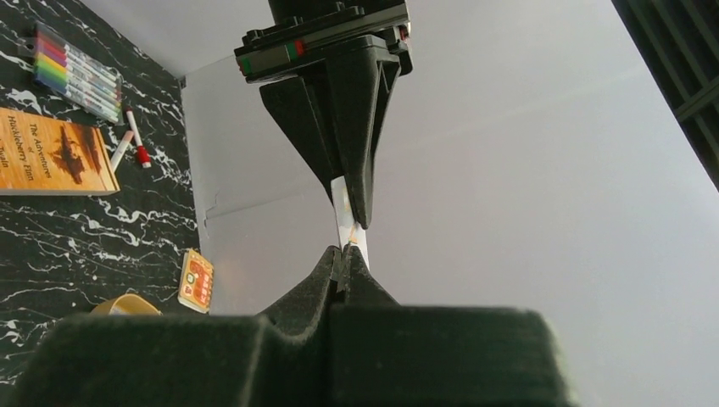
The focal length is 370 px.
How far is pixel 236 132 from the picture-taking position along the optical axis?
0.865 metres

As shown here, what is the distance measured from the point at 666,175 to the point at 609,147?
0.100 m

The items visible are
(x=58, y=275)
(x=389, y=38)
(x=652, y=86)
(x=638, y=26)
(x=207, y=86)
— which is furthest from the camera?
(x=638, y=26)

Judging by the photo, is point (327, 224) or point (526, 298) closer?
point (526, 298)

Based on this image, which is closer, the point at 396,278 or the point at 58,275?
the point at 58,275

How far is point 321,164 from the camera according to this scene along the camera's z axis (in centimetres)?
17.1

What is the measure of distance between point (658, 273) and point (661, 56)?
1886mm

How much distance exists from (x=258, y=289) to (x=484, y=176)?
51.0cm

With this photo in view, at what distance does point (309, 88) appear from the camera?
0.534 ft

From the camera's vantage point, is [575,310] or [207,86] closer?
[575,310]

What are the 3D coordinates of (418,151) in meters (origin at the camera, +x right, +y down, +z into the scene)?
(0.118, -0.113, 0.747)

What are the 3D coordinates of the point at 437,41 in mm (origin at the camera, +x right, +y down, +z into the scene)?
(168, -357, 791)

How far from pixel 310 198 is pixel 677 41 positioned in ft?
6.895

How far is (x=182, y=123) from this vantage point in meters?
0.852

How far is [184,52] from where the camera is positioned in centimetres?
87.8

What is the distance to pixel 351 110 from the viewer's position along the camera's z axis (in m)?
0.159

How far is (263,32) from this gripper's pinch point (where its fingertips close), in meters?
0.105

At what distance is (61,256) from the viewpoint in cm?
47.6

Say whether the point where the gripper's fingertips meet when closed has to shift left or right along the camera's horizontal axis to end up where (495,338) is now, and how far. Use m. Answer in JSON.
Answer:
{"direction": "right", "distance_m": 0.020}

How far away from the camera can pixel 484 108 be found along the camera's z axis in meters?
0.737

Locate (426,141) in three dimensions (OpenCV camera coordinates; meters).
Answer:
(0.136, -0.134, 0.747)

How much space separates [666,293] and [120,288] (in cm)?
86.5

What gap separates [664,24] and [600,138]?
1788mm

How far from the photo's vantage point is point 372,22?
0.152 metres

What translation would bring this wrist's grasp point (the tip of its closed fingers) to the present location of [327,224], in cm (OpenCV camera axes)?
(-6.0, 1.8, 62.0)

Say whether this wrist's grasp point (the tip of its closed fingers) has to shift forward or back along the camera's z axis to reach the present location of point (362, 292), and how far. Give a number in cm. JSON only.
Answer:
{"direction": "back", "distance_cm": 5.9}

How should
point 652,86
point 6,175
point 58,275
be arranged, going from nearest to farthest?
point 6,175
point 58,275
point 652,86
